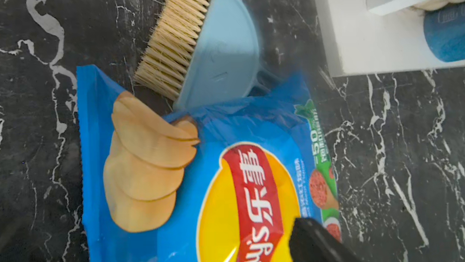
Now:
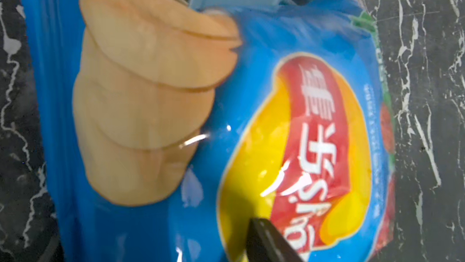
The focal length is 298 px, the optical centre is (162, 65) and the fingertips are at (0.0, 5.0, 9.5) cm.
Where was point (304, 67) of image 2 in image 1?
[242, 151]
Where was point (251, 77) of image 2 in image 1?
[206, 160]
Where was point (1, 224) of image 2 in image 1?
[48, 249]
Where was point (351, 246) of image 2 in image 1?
out of view
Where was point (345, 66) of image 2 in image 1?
[278, 147]
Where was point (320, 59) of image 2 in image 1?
[256, 145]
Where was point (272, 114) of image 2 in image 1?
[221, 182]
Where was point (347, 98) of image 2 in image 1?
[276, 169]
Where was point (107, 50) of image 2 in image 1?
[126, 144]
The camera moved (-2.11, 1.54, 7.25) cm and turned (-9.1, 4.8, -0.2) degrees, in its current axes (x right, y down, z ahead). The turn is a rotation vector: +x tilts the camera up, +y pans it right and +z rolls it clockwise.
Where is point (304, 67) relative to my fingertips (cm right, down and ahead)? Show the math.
Same point in image 1: (242, 151)
Lens distortion: small
Without the rotation = (242, 151) rotated by (9.1, -4.8, 0.2) degrees = (213, 101)
Parallax in x = 213 - 304 = -91 px
Pixels from centre = 213 - 162 = 51 px
Depth = (focal length * move right - pixels from centre * move ahead) / parallax = (298 * (-2.11) - 51 * 7.25) / (-91) = (-628.78 - 369.75) / (-91) = -998.53 / (-91) = 11.0 cm
Right of the camera = (x - centre x) * depth / focal length = (304 - 162) * 11.0 / 298 = 5.2 cm
Down from the camera = (y - centre y) * depth / focal length = (67 - 65) * 11.0 / 298 = 0.1 cm
From the fingertips = (right, down, depth) - fingertips = (5.2, 0.1, 11.0) - (0.0, 5.0, 9.5) = (5.2, -4.9, 1.5) cm
Between the fingers? no
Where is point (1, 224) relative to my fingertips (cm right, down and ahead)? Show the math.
Same point in image 1: (48, 249)
Lens distortion: small, but non-square pixels can throw off triangulation
Depth by eye ≈ 12.6 cm
Right of the camera ≈ -6.8 cm
Down from the camera ≈ 6.3 cm
From the fingertips = (right, down, depth) - fingertips = (-6.8, 6.3, 12.6) - (0.0, 5.0, 9.5) = (-6.8, 1.3, 3.1) cm
Between the fingers? no
